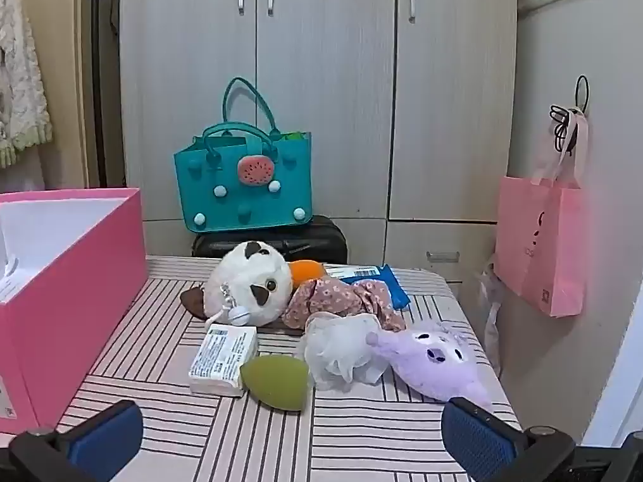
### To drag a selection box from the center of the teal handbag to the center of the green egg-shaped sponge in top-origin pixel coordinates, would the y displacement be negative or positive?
positive

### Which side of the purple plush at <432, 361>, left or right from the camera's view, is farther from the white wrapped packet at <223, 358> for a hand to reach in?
right

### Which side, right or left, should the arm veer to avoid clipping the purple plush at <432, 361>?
left

